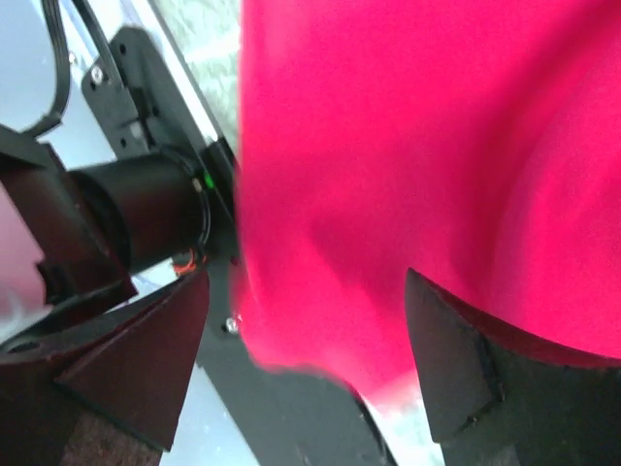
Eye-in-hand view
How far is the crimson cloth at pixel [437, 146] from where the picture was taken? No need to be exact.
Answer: 16 cm.
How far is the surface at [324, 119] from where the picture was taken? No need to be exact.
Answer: 19 cm.
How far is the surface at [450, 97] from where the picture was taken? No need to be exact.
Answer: 16 cm.
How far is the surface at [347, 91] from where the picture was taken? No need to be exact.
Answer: 18 cm.
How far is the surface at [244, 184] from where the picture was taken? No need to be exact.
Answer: 22 cm.
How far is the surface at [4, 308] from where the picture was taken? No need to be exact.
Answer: 11 cm.
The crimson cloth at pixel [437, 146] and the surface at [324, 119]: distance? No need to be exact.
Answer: 6 cm.
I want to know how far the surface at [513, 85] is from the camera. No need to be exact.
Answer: 14 cm.
